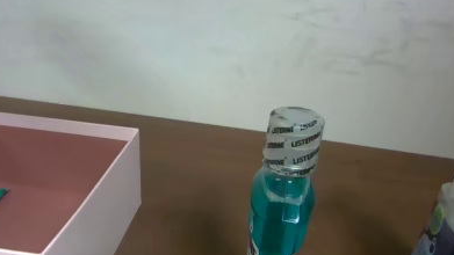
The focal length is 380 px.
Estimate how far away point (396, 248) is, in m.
0.390
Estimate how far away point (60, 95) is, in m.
0.678
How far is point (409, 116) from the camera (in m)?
0.569
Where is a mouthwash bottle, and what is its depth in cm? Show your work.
Pixel: (282, 192)
Opposite edges: (248, 225), (306, 234)
Apparent size = √((306 − 248)² + (234 − 225)²) = 59 px
Physical size ≈ 3.4 cm
Depth = focal length × physical size ÷ apparent size = 380 × 3.4 ÷ 59 = 21.9 cm
